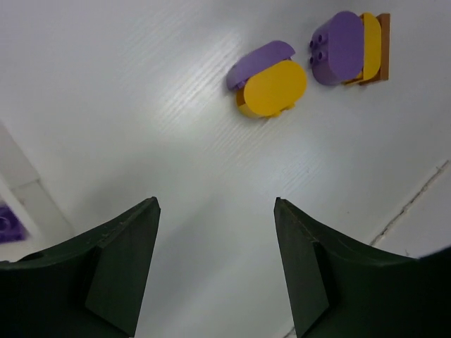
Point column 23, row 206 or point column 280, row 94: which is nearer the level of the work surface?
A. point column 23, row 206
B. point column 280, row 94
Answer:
B
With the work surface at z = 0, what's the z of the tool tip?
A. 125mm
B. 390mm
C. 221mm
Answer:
A
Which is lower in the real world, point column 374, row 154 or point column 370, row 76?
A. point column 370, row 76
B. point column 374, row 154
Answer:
B
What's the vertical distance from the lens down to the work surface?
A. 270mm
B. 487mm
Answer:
A
